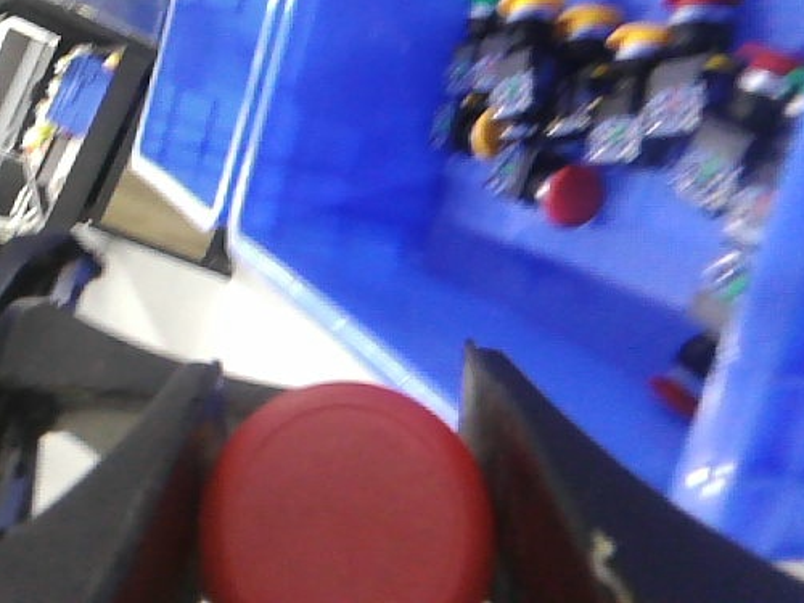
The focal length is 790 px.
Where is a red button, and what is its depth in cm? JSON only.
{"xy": [344, 497], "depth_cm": 9.2}
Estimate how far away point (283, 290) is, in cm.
47.0
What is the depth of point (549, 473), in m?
0.081
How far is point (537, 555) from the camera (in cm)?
8.3
